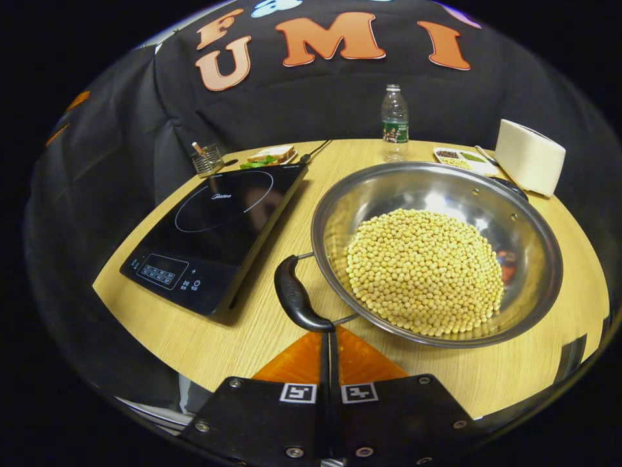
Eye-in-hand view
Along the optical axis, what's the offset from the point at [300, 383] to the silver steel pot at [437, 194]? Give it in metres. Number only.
0.196

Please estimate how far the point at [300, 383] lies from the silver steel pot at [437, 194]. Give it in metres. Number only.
0.314

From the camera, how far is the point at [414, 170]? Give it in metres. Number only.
0.269

